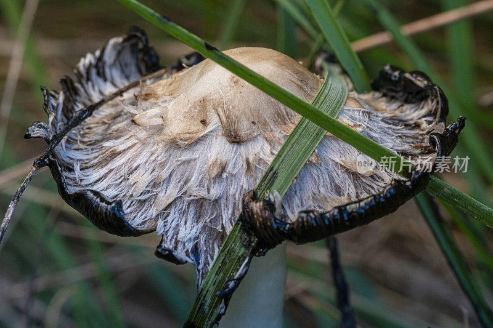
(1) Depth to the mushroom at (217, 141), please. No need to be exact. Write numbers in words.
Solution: One hundred eight millimetres
